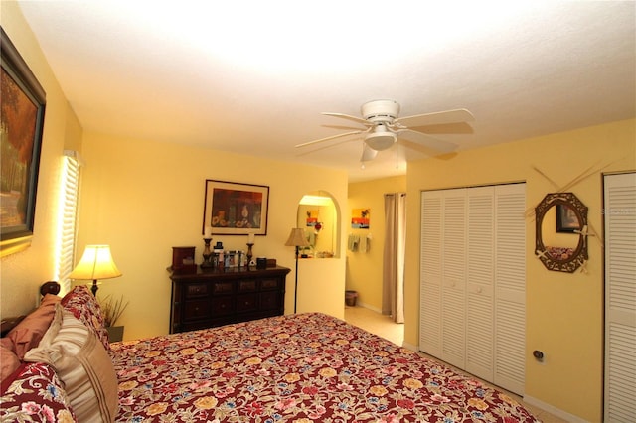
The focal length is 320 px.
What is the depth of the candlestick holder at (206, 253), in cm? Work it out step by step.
Opposite edges: (206, 238), (206, 268)
Physical size ≈ 35.9 cm
Apparent size = 268 - 238 = 30 px
Depth = focal length × physical size / apparent size = 320 × 35.9 / 30 = 382.9 cm
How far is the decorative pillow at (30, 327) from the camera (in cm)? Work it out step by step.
Opposite edges: (60, 299), (11, 349)
Physical size ≈ 28.6 cm
Apparent size = √((60 - 11)² + (349 - 299)²) = 70 px
Depth = focal length × physical size / apparent size = 320 × 28.6 / 70 = 130.7 cm
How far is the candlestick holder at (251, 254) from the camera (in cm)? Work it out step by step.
Opposite edges: (250, 242), (249, 266)
Physical size ≈ 31.2 cm
Apparent size = √((250 - 249)² + (266 - 242)²) = 24 px
Depth = focal length × physical size / apparent size = 320 × 31.2 / 24 = 416.0 cm
